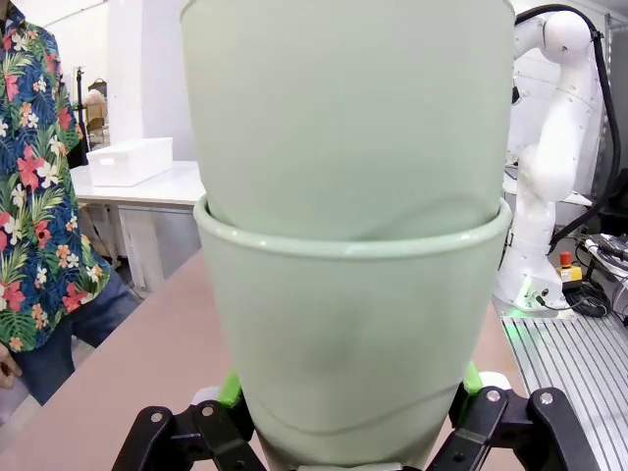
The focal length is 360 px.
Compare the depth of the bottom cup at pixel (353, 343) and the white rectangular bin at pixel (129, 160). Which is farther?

the white rectangular bin

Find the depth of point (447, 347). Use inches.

3.1 in

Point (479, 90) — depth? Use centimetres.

5.7 cm

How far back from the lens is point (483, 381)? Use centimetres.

10.2 cm

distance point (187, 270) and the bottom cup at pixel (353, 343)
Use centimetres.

65.3 cm

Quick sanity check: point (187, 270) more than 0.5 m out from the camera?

yes

